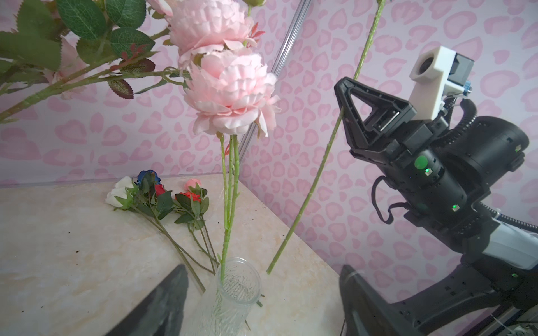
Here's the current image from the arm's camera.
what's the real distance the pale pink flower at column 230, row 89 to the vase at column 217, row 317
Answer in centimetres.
It's about 26.1 cm.

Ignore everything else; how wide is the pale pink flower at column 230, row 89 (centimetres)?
About 6.6 cm, judging by the image.

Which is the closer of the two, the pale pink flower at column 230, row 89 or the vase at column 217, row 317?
Looks like the pale pink flower.

